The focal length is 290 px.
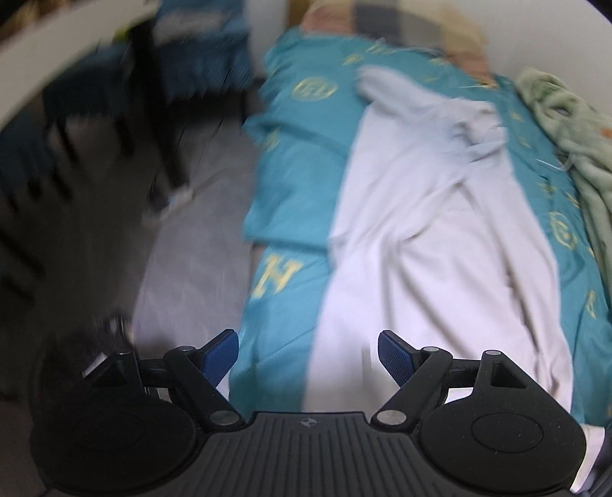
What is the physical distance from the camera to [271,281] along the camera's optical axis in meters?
0.288

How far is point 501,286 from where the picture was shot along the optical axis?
26.9cm

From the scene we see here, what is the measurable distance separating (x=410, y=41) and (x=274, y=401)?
3.484 ft

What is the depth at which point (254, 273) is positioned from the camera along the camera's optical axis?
30.2 centimetres

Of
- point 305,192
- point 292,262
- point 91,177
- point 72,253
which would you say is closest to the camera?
point 292,262

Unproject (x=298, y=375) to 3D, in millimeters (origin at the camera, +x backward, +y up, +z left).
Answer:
(-232, -96, 10)

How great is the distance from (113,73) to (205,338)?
874 millimetres

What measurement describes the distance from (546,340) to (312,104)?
0.491m

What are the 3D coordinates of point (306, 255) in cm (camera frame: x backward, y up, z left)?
(-29.8, 0.8, 0.4)

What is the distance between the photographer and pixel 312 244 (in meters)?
0.299

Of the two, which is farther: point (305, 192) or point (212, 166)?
point (212, 166)

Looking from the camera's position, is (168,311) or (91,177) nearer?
(168,311)

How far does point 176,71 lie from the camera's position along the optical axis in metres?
0.696

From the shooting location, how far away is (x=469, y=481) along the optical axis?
0.035 meters

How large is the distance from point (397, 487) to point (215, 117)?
124.2 centimetres

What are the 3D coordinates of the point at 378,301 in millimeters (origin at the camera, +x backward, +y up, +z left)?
(-246, -34, -59)

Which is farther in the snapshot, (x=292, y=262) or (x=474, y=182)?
(x=474, y=182)

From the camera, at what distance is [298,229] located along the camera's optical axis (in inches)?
12.26

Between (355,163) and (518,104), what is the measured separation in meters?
0.867

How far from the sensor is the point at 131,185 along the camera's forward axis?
2.752ft

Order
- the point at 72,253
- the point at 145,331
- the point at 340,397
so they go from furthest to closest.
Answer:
the point at 72,253
the point at 145,331
the point at 340,397

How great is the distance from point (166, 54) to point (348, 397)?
38.40 inches

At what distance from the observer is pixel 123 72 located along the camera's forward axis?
60.8 centimetres
